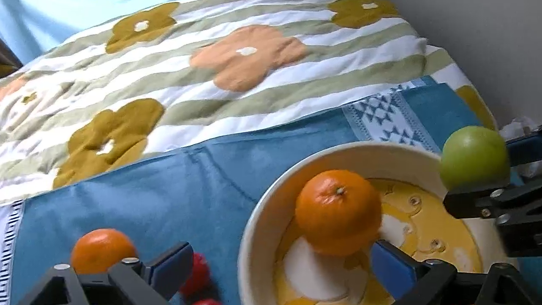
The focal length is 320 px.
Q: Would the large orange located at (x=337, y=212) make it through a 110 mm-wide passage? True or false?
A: True.
